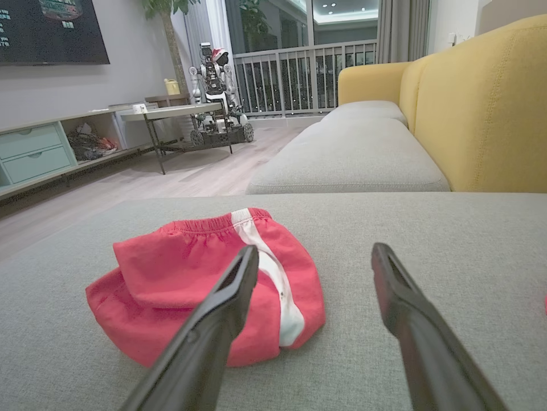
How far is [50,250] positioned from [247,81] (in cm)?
430.6

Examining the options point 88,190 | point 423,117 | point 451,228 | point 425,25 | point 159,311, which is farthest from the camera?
point 425,25

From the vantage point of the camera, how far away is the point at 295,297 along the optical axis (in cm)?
24.8

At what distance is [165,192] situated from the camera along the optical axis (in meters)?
1.97

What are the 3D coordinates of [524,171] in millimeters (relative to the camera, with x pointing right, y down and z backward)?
(544, -77, -545)

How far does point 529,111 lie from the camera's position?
1.660 feet

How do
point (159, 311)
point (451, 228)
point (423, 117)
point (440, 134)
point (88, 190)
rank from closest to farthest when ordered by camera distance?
point (159, 311)
point (451, 228)
point (440, 134)
point (423, 117)
point (88, 190)

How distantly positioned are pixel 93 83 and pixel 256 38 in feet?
7.52

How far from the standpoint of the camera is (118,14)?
10.039 feet

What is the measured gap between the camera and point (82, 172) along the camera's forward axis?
111.21 inches

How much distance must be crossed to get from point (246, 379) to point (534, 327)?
0.818 ft

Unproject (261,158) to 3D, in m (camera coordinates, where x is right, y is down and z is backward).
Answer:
(-0.101, -0.410, -2.556)

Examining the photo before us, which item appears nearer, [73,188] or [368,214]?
[368,214]

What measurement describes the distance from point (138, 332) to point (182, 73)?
389.4 centimetres

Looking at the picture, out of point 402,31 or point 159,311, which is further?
point 402,31

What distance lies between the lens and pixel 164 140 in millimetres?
3504

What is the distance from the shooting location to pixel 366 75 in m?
2.73

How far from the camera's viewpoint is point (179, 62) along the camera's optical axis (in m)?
3.58

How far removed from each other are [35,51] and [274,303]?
3002 mm

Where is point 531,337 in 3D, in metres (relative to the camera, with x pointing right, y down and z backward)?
(0.213, 0.109, -0.195)

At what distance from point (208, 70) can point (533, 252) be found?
3.26 m

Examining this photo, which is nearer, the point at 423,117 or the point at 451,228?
the point at 451,228

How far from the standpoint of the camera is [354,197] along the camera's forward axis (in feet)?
1.68
